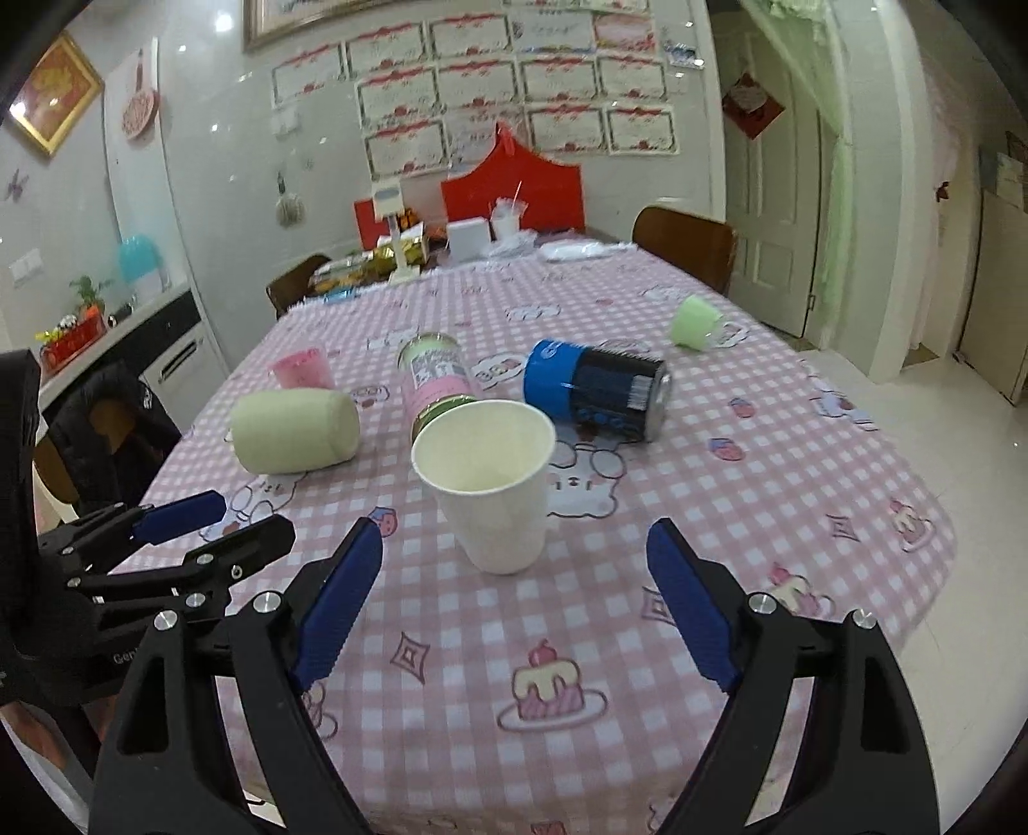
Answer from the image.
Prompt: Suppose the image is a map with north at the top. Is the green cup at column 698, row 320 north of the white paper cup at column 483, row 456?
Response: Yes.

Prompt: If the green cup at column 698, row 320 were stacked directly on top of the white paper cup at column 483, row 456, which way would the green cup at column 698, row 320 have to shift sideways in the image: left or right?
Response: Left.

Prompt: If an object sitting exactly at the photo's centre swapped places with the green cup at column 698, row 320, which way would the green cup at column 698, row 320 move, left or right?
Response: Left.

